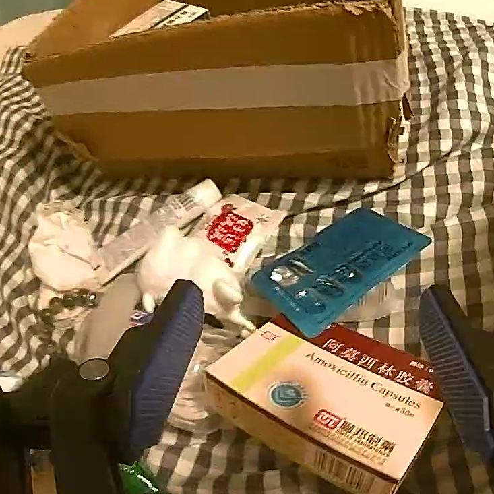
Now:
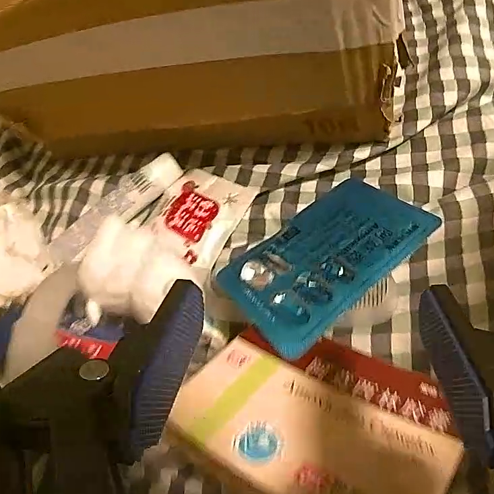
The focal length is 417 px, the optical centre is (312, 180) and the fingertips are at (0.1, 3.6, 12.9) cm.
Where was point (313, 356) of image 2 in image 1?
[328, 337]
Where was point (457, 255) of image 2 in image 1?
[444, 269]
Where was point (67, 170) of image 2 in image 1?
[115, 187]
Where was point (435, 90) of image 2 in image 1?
[433, 138]
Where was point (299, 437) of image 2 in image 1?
[317, 391]
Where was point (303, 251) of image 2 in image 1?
[322, 260]
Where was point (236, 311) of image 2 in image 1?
[266, 305]
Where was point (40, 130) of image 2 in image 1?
[97, 151]
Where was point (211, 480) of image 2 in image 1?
[238, 439]
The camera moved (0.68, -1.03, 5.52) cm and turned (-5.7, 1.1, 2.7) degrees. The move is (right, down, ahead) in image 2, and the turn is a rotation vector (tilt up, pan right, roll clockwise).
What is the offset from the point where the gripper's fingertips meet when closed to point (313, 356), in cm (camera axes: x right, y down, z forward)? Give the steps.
In image 1: (328, 337)
Lens distortion: significant, but it mostly cancels in the depth
Without the rotation = (328, 337) rotated by (5.7, -1.1, -2.7) degrees = (326, 290)
Parallax in y = 290 - 356 = -66 px
Pixels from centre = 290 - 180 = 110 px
Depth = (focal length × move down - pixels from centre × move ahead) / parallax = (417 × (-1.03) - 110 × 5.52) / (-66) = (-429.51 - 607.2) / (-66) = -1036.71 / (-66) = 15.7 cm
Right of the camera ≈ 0.1 cm
Down from the camera ≈ 7.1 cm
From the fingertips = (right, down, depth) - fingertips = (0.1, 7.1, 15.7) - (0.1, 3.6, 12.9) = (0.0, 3.5, 2.8) cm
Between the fingers? no
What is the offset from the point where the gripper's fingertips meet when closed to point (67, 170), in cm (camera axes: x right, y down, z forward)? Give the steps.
In image 1: (115, 187)
Lens distortion: too large to triangulate
Estimated depth ≈ 27.6 cm
Right of the camera ≈ -18.5 cm
Down from the camera ≈ -0.8 cm
From the fingertips = (right, down, depth) - fingertips = (-18.5, -0.8, 27.6) - (0.1, 3.6, 12.9) = (-18.6, -4.4, 14.7) cm
Between the fingers? no
